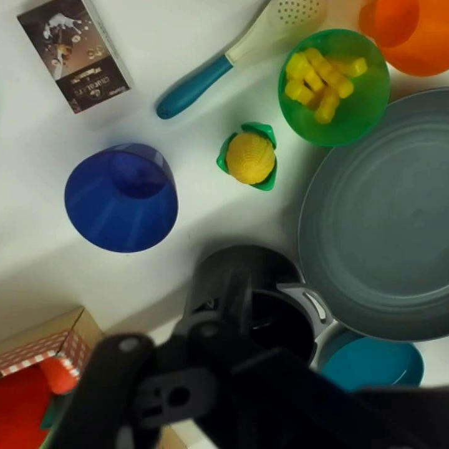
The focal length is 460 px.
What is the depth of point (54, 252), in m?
0.415
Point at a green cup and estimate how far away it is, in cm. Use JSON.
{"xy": [338, 42], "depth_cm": 32.6}
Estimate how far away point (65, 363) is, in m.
0.346
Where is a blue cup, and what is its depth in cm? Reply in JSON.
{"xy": [122, 204], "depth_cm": 39.0}
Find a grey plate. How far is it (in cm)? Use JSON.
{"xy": [433, 209], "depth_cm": 44.4}
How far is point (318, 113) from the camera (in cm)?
35.4
